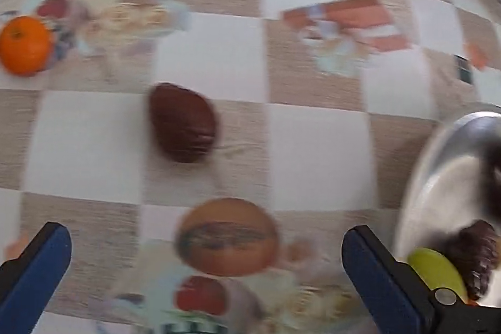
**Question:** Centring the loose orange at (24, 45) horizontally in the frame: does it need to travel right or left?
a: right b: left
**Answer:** a

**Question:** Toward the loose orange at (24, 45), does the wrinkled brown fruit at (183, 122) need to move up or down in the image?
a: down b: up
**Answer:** b

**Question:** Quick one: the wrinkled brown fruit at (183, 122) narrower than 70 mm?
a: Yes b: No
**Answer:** a

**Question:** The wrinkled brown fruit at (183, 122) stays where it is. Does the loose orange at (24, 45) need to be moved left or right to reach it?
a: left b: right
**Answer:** b

